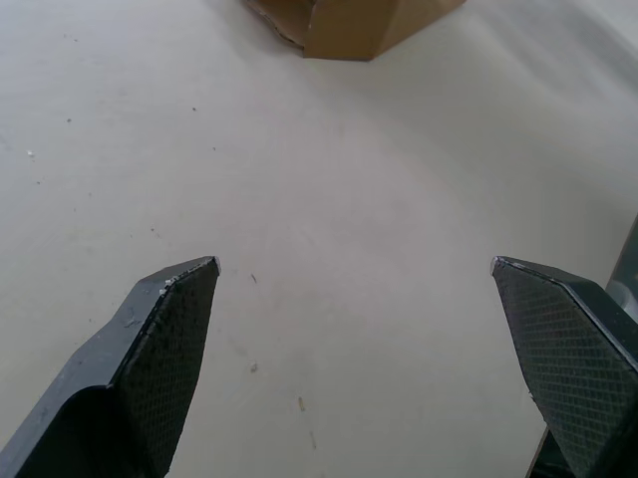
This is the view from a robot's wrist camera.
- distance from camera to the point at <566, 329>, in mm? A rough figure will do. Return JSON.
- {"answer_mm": 72}
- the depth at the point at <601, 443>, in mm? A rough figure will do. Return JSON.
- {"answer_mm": 62}
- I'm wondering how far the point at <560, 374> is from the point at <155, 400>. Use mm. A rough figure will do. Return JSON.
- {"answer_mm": 73}
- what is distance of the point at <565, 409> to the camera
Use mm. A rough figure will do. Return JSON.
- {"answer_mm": 70}
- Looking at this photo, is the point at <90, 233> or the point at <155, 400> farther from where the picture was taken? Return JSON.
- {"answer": "point at <90, 233>"}
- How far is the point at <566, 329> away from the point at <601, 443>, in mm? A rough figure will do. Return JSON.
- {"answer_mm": 19}
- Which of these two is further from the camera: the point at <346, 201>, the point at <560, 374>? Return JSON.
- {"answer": "point at <346, 201>"}
